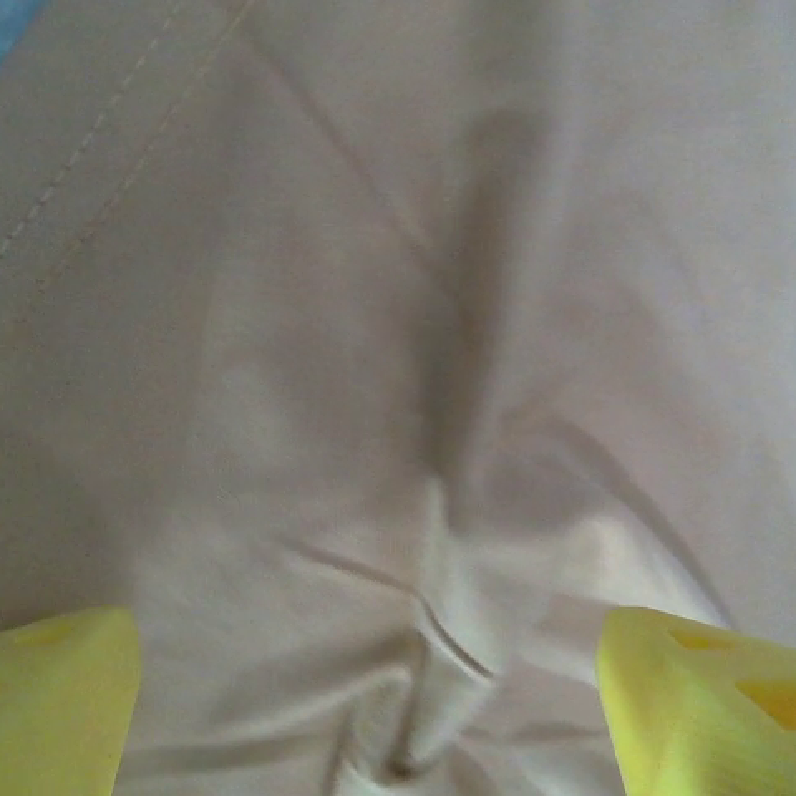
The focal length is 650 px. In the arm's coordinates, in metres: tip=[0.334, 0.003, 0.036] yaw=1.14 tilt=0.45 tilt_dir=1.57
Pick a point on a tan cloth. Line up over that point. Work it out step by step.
Tan cloth: pixel (370, 340)
Going straight down, the gripper lands at: (315, 571)
Offset right in the image ≈ 0.009 m
Offset up in the image ≈ 0.040 m
Image right, in the arm's axes = (cos(yaw), sin(yaw)) = (cos(1.14), sin(1.14)) = (0.418, 0.909)
Image up, in the arm's axes = (-sin(yaw), cos(yaw)) = (-0.909, 0.418)
Move = offset right × image right + offset up × image up = 0.009 × (0.418, 0.909) + 0.040 × (-0.909, 0.418) = (-0.033, 0.025) m
Goal = tip + move = (0.334, 0.003) + (-0.033, 0.025) = (0.301, 0.028) m
Distance to move = √((-0.033)² + 0.025²) = 0.041 m
Already lined up (within 0.02 m)? 0.041 ≥ 0.02, so no
